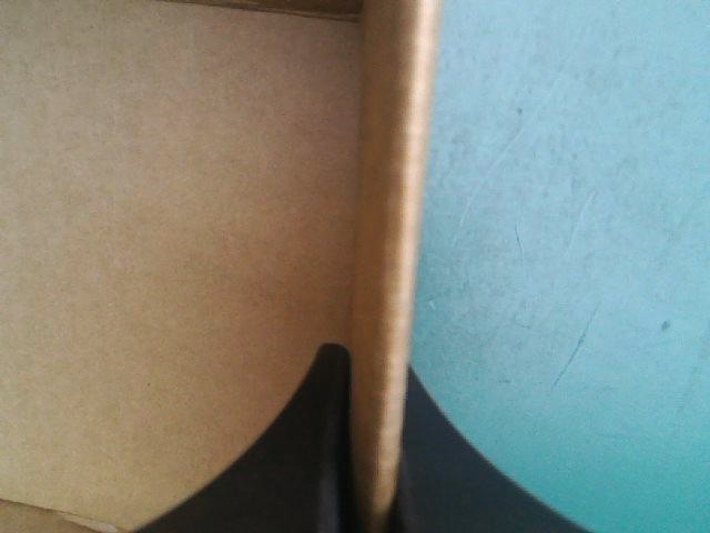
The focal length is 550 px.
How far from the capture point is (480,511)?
0.063 metres

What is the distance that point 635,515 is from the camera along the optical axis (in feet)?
0.815

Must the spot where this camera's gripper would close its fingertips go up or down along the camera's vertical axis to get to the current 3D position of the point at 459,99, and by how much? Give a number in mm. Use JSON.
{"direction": "up", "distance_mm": 92}

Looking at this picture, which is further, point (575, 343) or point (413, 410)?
point (575, 343)

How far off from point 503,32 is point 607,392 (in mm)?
162

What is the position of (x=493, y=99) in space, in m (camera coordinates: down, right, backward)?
(-0.060, 0.059, -0.233)

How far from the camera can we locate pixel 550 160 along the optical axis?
235 mm

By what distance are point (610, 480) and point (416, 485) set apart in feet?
0.723

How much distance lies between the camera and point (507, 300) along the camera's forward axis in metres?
0.240

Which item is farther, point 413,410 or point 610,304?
point 610,304

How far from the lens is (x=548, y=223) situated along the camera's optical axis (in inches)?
9.34

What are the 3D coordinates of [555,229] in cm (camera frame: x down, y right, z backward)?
(-0.5, 8.7, -23.7)

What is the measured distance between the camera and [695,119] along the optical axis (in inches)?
9.21

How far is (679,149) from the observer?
9.25 inches

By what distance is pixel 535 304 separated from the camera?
0.240m

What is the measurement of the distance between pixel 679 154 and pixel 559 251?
0.064m

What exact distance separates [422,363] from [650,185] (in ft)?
0.407

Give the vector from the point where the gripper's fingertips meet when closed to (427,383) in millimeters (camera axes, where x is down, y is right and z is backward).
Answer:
(31, 31, -120)

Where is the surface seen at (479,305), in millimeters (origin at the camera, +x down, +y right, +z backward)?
(28, 55, -240)

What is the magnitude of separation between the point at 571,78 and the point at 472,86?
4.2 cm

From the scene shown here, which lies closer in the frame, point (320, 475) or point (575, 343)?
point (320, 475)

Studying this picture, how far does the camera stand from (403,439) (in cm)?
8.1

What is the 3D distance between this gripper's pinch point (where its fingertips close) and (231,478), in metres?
0.054

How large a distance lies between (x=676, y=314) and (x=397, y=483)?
216mm

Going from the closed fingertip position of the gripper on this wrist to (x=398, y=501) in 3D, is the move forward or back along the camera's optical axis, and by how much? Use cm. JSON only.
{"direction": "back", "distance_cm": 5.3}
